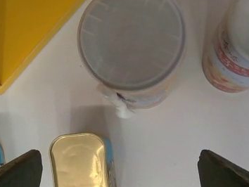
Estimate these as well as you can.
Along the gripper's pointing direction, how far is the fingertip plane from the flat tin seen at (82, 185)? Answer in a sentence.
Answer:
The fingertips would draw level with the flat tin seen at (82, 185) after a forward move of 3.6 cm.
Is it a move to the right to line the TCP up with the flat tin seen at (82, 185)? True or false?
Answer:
False.
